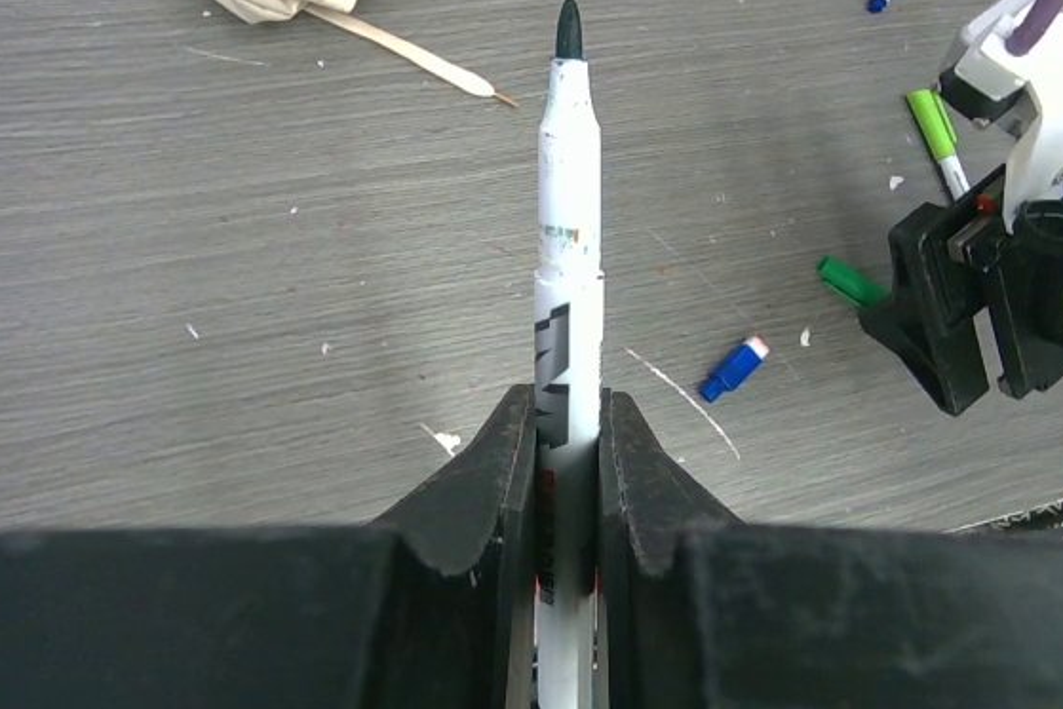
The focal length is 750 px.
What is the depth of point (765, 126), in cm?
39.9
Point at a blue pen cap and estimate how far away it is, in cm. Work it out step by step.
Position in the image: (748, 358)
Opposite edges: (705, 399), (762, 343)
Apparent span = √((762 − 705)² + (399 − 343)²) = 80 px
Actual span ≈ 4.0 cm
Depth = focal length × actual span / apparent span = 750 × 4.0 / 80 = 37.5 cm
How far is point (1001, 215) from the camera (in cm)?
27.4
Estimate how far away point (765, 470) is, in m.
0.373
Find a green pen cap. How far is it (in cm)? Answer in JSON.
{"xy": [835, 276], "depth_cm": 38.6}
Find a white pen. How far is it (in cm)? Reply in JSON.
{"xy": [569, 305], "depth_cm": 10.2}
